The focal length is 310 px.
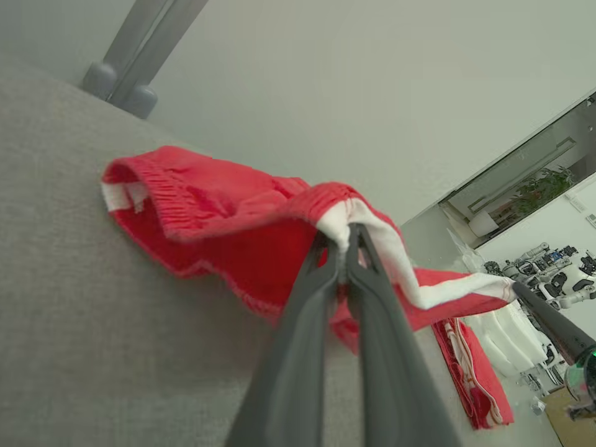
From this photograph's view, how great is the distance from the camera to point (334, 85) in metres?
0.631

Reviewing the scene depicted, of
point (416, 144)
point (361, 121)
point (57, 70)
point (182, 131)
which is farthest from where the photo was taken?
point (416, 144)

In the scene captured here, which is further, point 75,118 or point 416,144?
point 416,144

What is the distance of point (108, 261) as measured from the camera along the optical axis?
17.6cm

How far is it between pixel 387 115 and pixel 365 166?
0.538 ft

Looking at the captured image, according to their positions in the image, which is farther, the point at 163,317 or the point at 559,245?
the point at 559,245

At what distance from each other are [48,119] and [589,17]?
106.8 cm

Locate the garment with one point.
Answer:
(214,204)

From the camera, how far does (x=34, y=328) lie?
13.7cm

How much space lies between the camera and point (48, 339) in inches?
5.42

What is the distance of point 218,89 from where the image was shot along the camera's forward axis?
1.904 feet

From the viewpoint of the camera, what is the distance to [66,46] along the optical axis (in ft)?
1.544

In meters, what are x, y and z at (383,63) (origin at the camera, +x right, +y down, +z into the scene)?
(0.180, -0.341, 0.615)

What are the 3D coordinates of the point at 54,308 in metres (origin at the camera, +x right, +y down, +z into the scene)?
(-0.110, 0.038, 0.146)

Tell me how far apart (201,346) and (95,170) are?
0.435ft

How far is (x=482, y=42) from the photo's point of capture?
0.626 metres

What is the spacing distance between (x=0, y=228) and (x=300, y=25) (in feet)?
1.743

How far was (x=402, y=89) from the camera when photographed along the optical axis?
2.226 feet
